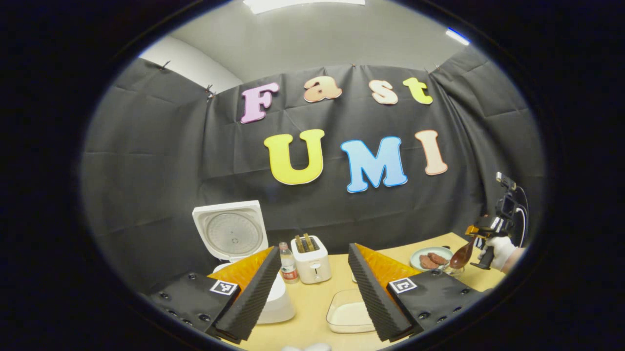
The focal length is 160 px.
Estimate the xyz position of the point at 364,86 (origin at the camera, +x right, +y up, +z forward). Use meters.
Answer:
(0.349, 0.692, 0.837)

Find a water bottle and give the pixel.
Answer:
(288, 263)

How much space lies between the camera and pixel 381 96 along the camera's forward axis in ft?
2.68

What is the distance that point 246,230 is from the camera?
505mm

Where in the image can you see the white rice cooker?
(279, 301)

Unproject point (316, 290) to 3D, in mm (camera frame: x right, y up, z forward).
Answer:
(13, -528, 480)

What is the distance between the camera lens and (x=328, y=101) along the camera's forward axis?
879 mm

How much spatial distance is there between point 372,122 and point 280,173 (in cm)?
65.2

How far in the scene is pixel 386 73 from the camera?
0.80 metres

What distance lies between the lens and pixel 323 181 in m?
0.87

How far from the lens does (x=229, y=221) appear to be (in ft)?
1.54

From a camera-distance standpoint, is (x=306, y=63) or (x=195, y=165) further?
(x=306, y=63)

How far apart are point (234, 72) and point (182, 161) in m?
2.46

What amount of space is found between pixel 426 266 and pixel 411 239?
0.38 metres

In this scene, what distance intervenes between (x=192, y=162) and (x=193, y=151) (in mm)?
94

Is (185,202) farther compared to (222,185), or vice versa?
(222,185)

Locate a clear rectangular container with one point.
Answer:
(347, 312)

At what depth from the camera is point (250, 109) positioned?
95.5cm

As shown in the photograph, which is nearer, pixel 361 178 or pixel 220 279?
pixel 220 279

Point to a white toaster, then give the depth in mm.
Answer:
(310, 259), 515 mm

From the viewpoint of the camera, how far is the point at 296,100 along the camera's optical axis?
3.010 ft

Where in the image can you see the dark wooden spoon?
(462, 255)

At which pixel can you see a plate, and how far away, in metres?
(416,258), 0.526 metres
